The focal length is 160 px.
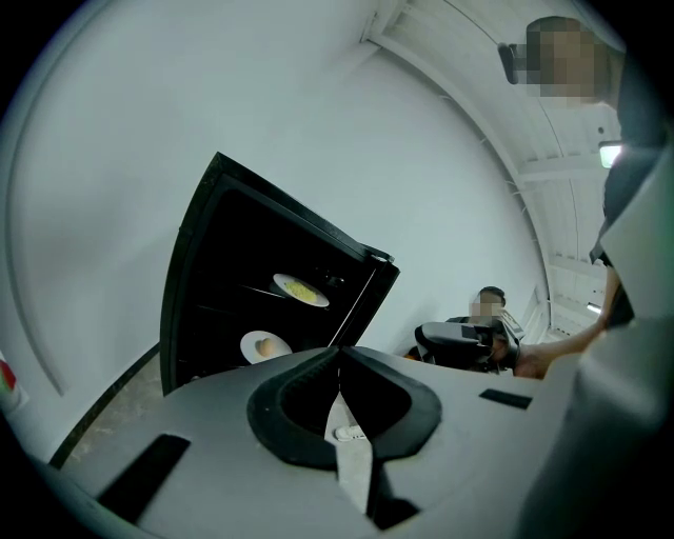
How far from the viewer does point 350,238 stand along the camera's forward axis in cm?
31.8

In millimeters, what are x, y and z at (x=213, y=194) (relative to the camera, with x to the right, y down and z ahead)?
(-161, -96, 164)

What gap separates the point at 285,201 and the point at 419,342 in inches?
10.84

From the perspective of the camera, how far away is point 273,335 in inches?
17.71

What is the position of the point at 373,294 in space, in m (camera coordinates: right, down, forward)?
(0.084, 0.062, 0.366)

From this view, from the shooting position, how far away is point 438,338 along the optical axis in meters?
0.168

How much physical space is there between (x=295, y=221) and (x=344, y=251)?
0.396 ft

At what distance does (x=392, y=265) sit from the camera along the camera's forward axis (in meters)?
0.352

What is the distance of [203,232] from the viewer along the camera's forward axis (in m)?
0.175

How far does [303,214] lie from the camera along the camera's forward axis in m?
0.247

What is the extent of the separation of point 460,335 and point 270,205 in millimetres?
312

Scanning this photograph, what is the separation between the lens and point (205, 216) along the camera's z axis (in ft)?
0.555

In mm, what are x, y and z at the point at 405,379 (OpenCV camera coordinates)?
(32, 53, 62)

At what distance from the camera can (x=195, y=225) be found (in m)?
0.164

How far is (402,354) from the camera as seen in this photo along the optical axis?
4.002 ft
